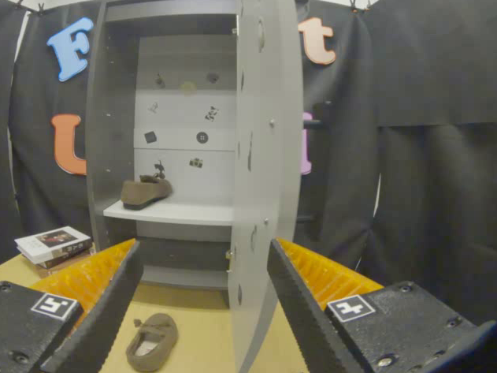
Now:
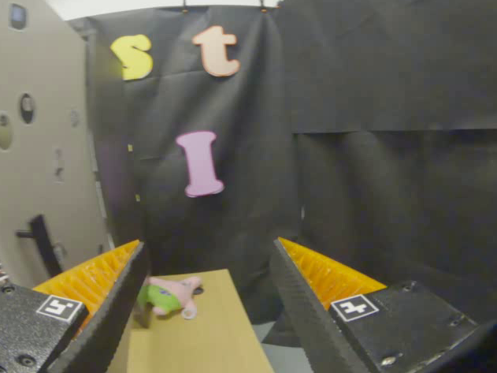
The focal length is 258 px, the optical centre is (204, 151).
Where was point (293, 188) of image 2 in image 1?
[372, 178]
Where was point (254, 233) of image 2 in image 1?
[332, 218]
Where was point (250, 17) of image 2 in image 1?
[344, 15]
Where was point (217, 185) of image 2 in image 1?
[308, 166]
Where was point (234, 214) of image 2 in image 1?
[316, 199]
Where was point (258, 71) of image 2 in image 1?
[351, 65]
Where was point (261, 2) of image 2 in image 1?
[352, 3]
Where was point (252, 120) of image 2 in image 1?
[344, 108]
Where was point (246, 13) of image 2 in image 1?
[340, 10]
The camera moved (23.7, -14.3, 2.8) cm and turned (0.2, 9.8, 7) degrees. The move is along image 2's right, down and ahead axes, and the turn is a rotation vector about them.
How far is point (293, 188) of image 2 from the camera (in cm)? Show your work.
Match in image 1: (372, 178)
Lens distortion: too large to triangulate
Estimated depth ≈ 125.6 cm
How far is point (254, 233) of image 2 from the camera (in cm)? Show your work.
Match in image 1: (332, 218)
Lens distortion: too large to triangulate
Estimated depth ≈ 126.8 cm
